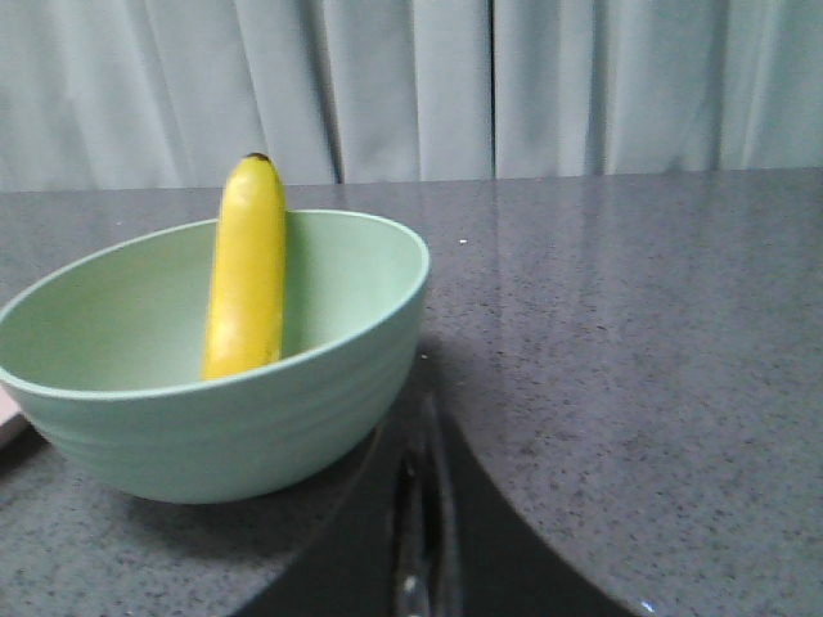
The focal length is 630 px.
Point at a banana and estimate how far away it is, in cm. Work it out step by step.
Pixel: (244, 320)
Edge pixels: (213, 264), (285, 271)
Size in the image = sqrt((285 - 213)**2 + (271 - 264)**2) = 72 px
Real size ~ 3.9 cm
Depth = focal length * real size / size in the image = 630 * 3.9 / 72 = 34.1 cm
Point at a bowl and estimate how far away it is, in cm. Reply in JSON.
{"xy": [100, 341], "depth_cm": 34.2}
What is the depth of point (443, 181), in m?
0.769
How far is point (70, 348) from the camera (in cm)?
32.3
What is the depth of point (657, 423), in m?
0.326
